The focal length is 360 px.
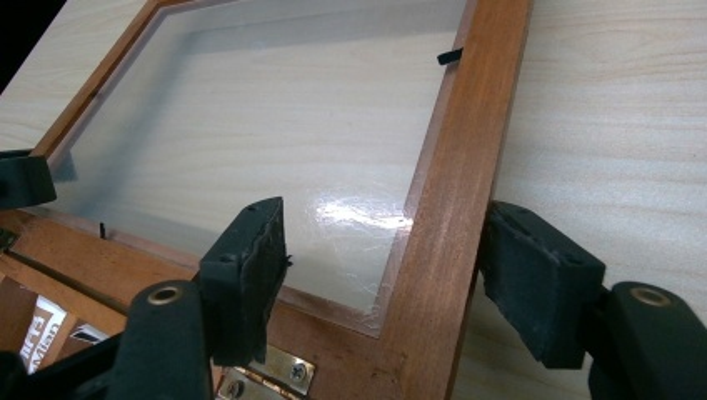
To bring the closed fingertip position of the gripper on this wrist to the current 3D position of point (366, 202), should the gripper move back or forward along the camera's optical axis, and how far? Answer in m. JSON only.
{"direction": "forward", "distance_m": 0.045}

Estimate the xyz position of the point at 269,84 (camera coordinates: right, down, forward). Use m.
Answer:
(-0.049, -0.070, 0.216)

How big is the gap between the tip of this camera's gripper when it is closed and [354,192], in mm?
52

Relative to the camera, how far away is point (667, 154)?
0.12 m

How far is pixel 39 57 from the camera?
0.40m

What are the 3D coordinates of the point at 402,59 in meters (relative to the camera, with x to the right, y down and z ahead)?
(0.025, -0.071, 0.181)

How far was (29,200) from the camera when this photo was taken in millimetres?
167

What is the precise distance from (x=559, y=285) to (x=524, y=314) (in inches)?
0.53

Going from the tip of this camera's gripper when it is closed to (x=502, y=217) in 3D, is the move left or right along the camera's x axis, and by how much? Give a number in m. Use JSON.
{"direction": "right", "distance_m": 0.027}

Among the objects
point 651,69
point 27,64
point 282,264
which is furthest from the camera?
point 27,64

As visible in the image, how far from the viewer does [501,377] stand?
11.3 cm

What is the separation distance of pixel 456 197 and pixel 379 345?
0.04m

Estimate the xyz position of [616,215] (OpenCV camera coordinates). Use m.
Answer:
(0.087, 0.005, 0.118)

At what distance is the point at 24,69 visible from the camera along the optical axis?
15.92 inches

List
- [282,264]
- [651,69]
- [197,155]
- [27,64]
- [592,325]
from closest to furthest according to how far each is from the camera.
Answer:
[592,325] → [282,264] → [651,69] → [197,155] → [27,64]

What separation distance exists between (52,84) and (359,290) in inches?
15.60

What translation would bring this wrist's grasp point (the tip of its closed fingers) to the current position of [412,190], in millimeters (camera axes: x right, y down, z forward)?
(16, -12, 35)

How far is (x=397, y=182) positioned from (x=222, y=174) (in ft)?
0.34

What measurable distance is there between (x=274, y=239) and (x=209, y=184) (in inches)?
5.18

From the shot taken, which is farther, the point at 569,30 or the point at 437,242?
the point at 569,30

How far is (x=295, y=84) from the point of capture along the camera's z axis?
20.7cm

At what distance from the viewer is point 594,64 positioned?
141 mm

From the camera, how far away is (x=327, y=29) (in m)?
0.21

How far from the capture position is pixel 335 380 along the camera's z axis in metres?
0.07

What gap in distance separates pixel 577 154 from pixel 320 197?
0.343ft

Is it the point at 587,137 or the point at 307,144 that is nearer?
the point at 587,137

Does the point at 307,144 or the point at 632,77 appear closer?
the point at 632,77
